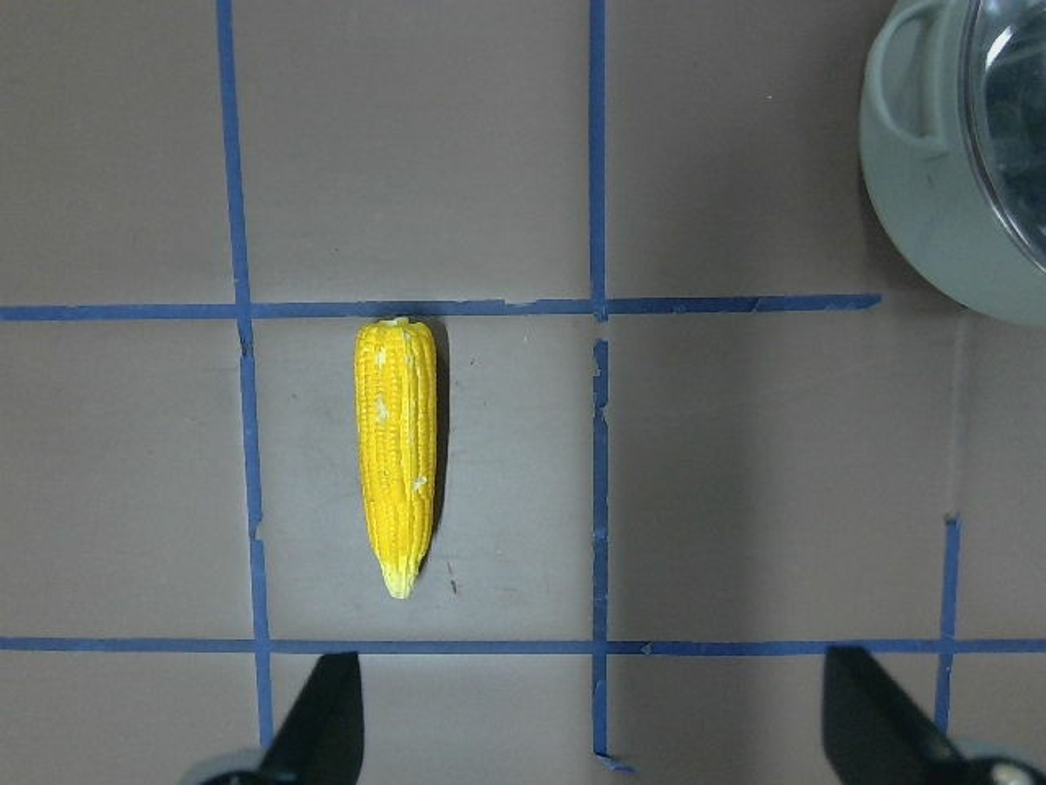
How wide should I open the fingers to get around the corn?
Answer:
47 millimetres
Find the distance between the corn and the camera.
Answer:
462 millimetres
wondering how long the corn is
Answer:
184 millimetres
